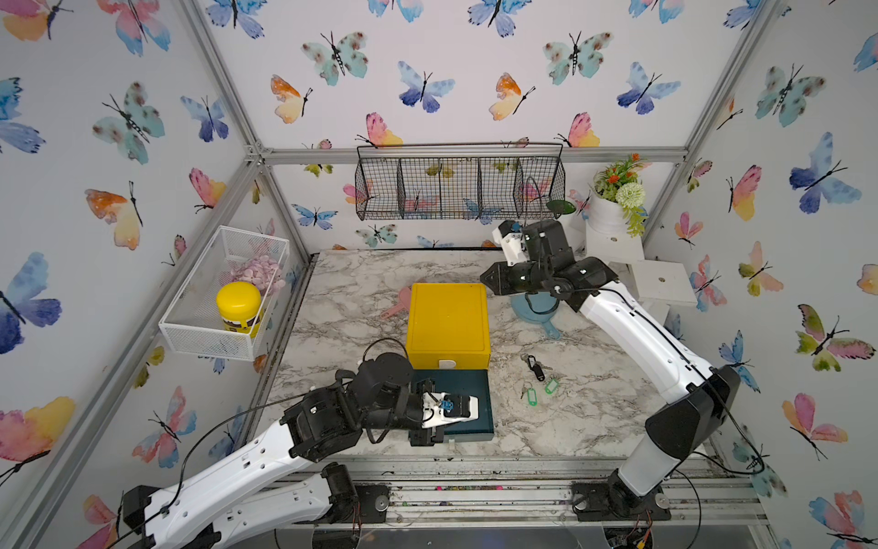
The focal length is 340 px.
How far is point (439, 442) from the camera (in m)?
0.524
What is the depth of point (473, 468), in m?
0.823
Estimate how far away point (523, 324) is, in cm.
104.6
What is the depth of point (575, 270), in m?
0.547
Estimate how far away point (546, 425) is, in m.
0.867
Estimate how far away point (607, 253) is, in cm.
93.1
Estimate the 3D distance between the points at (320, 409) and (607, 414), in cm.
73.2
